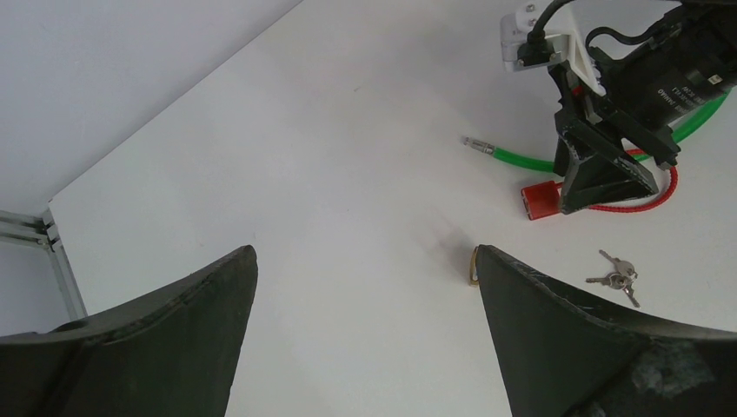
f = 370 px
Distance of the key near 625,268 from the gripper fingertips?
roughly 0.315 m

